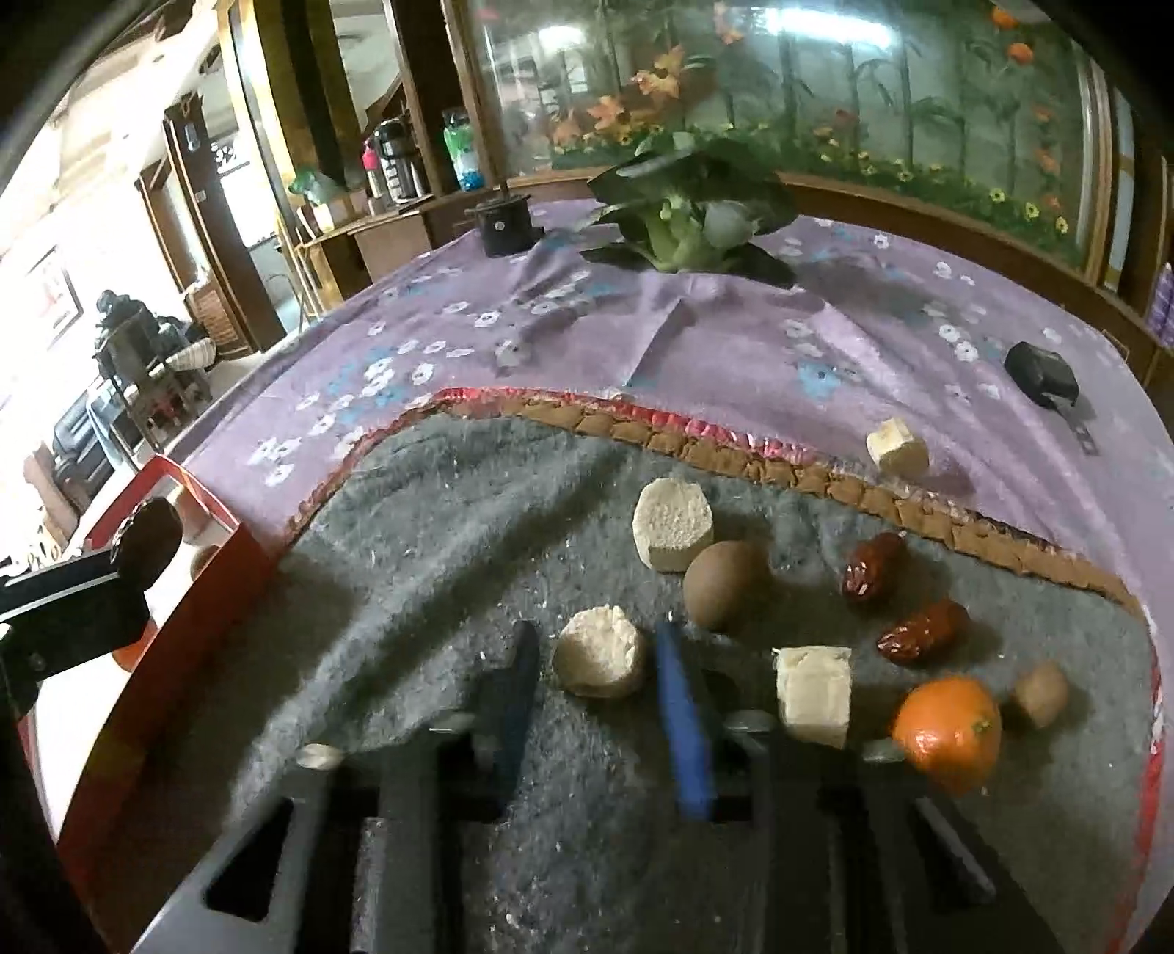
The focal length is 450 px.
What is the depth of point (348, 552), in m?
0.17
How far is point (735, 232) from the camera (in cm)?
23.5
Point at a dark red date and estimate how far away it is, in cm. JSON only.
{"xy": [939, 624], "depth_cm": 10.1}
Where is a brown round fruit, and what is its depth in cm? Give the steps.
Position in the image: (727, 574)
Opposite edges: (689, 616), (759, 545)
Size in the image = sqrt((759 - 689)^2 + (616 - 545)^2) = 100 px
Actual size: about 2.7 cm
Distance from the camera = focal length * actual size / size in the image = 450 * 2.7 / 100 = 12.2 cm
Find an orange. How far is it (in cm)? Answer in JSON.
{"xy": [947, 726], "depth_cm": 7.1}
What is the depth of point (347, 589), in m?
0.16
